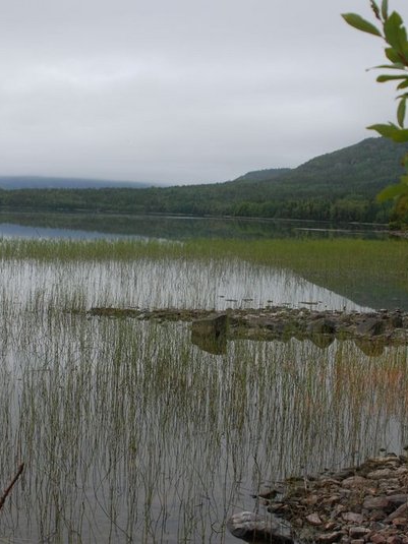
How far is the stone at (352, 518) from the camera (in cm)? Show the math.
Edge pixels: (341, 515), (364, 520)
Physical size ≈ 18.0 cm
Size in the image = √((364 - 341)² + (520 - 515)²) = 24 px
Focal length ≈ 640 px
Distance from the camera = focal length × physical size / size in the image = 640 × 18.0 / 24 = 480.0 cm
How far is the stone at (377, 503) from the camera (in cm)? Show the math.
Edge pixels: (362, 504), (393, 506)
Physical size ≈ 24.5 cm
Size in the image = √((393 - 362)² + (506 - 504)²) = 31 px
Distance from the camera = focal length × physical size / size in the image = 640 × 24.5 / 31 = 505.8 cm
